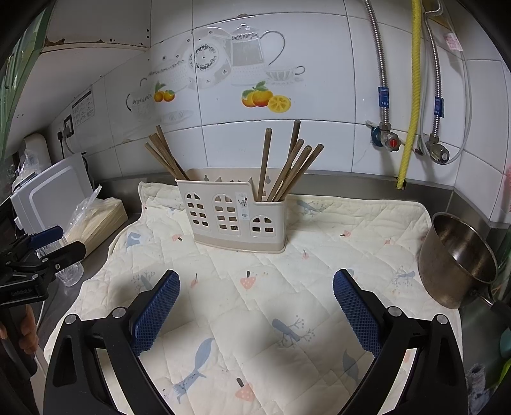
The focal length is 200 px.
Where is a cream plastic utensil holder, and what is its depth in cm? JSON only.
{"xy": [226, 216], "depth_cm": 33.8}
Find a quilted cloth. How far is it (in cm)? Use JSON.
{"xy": [256, 335], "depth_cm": 22.6}
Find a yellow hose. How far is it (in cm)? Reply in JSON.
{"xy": [400, 180], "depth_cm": 34.2}
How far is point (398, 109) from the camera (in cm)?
27.9
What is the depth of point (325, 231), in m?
0.395
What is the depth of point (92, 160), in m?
0.522
